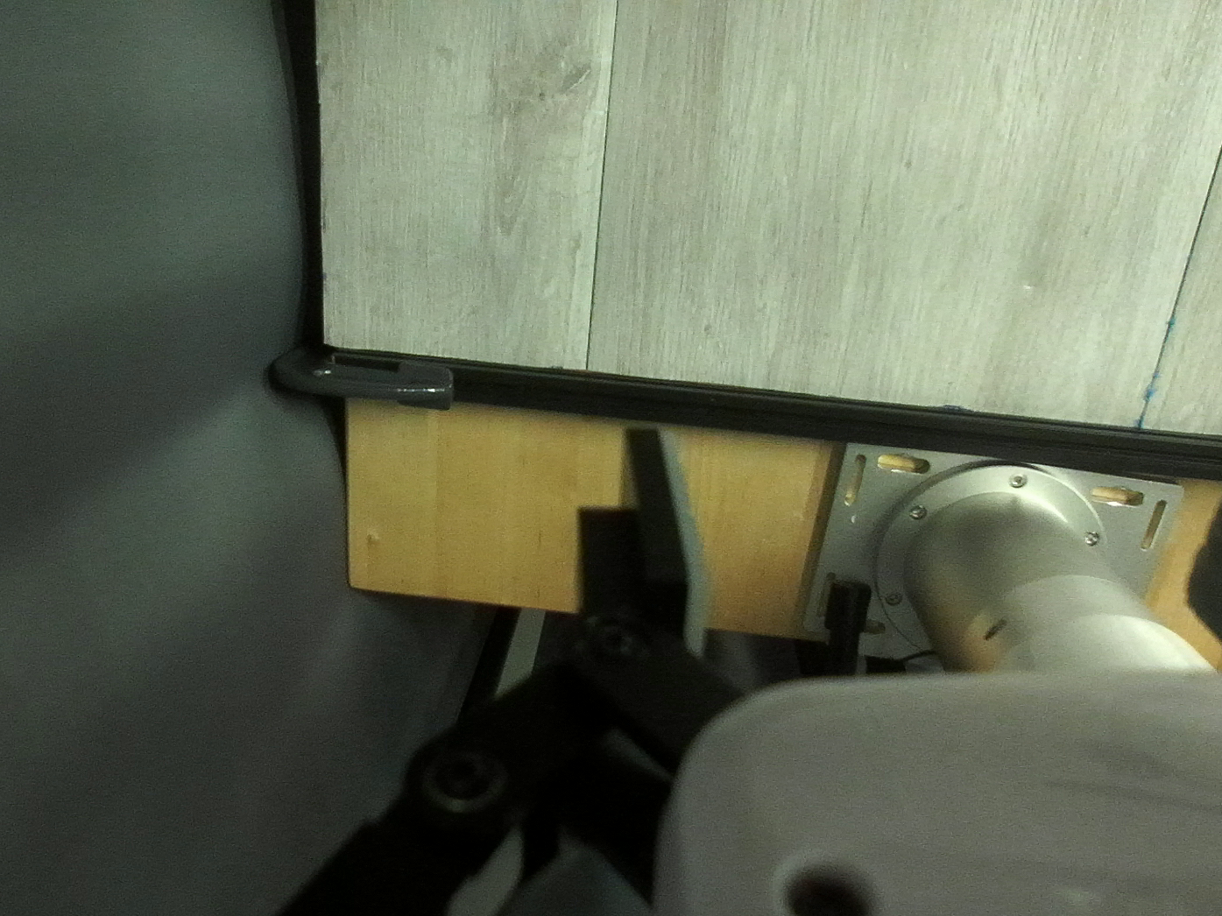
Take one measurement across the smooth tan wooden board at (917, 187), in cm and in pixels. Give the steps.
True span: about 30.4 cm
Opposite edges: (604, 160), (1199, 212)
Span in pixels = sqrt((1199 - 604)^2 + (212 - 160)^2) = 597 px
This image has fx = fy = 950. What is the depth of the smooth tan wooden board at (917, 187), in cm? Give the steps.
Depth = focal length * true span / span in pixels = 950 * 30.4 / 597 = 48.4 cm
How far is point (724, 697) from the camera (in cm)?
9.8
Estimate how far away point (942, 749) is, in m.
0.075
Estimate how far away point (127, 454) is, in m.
0.389
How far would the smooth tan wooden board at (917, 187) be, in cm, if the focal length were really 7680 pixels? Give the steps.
Depth = focal length * true span / span in pixels = 7680 * 30.4 / 597 = 391.1 cm
